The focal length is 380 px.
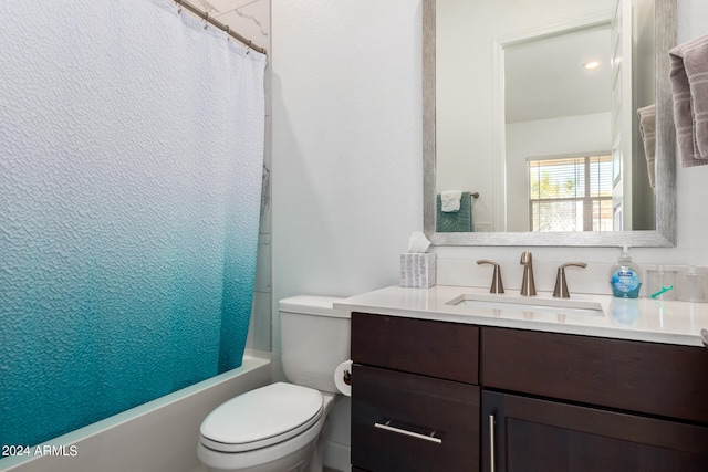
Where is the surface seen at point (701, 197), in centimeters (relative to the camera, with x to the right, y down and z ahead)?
(105, -12, 116)

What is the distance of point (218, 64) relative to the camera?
65.5 inches

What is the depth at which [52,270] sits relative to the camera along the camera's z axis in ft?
3.70

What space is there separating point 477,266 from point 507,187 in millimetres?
316

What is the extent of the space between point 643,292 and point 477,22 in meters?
1.12

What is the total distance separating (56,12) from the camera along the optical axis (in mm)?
1115

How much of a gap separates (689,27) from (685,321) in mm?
933

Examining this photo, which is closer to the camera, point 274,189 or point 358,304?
point 358,304

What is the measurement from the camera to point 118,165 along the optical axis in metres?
1.28

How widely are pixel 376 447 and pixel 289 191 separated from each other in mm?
1246

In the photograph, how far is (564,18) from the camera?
1.33 m

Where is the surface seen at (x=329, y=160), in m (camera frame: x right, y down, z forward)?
(-0.12, -0.35, 1.81)

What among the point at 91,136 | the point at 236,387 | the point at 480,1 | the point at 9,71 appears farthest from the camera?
the point at 236,387

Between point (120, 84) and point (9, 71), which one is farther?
point (120, 84)

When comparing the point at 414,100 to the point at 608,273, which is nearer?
the point at 608,273

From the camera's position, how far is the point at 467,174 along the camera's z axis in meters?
1.50

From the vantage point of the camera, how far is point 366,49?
1705mm

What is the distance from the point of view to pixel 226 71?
170 cm

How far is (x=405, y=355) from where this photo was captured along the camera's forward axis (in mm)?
1029

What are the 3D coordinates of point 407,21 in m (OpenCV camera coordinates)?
(0.22, -0.89, 1.60)

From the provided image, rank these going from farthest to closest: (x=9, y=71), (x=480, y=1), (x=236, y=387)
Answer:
1. (x=236, y=387)
2. (x=480, y=1)
3. (x=9, y=71)

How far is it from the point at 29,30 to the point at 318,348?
4.51 feet

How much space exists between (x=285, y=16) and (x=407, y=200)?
1.16m
